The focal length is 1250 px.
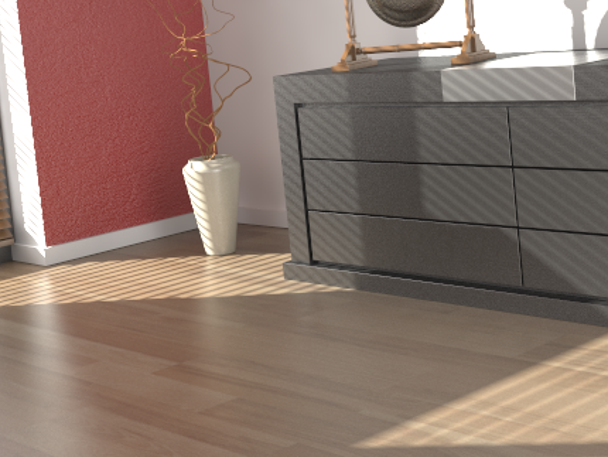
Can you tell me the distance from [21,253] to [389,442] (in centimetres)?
239

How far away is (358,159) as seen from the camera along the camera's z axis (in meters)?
3.47

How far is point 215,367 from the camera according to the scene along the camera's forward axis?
9.66 feet

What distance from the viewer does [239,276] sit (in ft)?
12.7

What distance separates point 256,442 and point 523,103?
113cm

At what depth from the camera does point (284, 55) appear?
4437mm

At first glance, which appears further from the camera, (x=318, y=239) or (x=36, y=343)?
(x=318, y=239)

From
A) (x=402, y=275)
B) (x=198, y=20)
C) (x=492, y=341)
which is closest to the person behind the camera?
(x=492, y=341)

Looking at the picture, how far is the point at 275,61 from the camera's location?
4482 millimetres

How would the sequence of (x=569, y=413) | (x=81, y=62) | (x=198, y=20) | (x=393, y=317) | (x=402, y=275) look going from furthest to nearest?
(x=198, y=20)
(x=81, y=62)
(x=402, y=275)
(x=393, y=317)
(x=569, y=413)

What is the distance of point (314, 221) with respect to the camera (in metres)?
3.66

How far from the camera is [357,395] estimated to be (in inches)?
104

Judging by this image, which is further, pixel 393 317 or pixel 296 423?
pixel 393 317

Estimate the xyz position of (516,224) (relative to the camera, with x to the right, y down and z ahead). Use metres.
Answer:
(0.52, -0.01, 3.12)

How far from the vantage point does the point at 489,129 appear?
10.2ft

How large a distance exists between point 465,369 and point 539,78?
73 cm

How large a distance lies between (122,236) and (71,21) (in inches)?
31.3

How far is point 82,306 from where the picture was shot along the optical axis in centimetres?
368

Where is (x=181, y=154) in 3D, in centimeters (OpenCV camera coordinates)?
(-46, -28, 471)

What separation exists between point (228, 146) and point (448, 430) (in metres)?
2.54

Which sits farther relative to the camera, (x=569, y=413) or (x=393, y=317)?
(x=393, y=317)

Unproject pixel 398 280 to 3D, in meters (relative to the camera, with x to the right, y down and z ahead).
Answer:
(0.25, 0.14, 3.43)

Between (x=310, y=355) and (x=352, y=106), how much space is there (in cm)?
82
